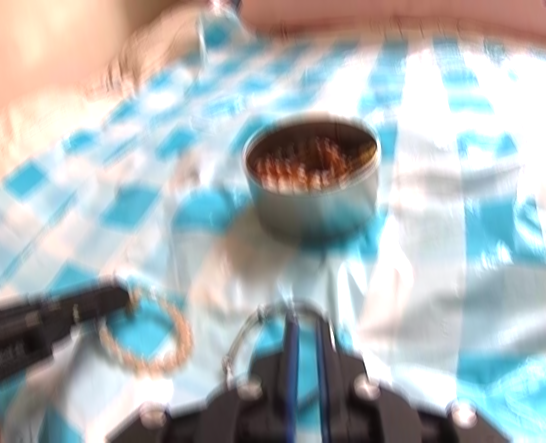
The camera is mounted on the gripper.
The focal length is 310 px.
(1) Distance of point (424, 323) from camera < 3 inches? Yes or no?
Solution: no
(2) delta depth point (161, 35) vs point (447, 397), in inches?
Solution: 22.8 inches
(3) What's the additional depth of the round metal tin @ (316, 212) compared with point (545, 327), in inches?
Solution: 3.3 inches
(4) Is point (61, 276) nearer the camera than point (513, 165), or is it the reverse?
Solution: point (513, 165)
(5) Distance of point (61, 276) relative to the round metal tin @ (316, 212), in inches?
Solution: 9.6 inches
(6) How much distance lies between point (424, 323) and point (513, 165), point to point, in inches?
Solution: 6.0 inches
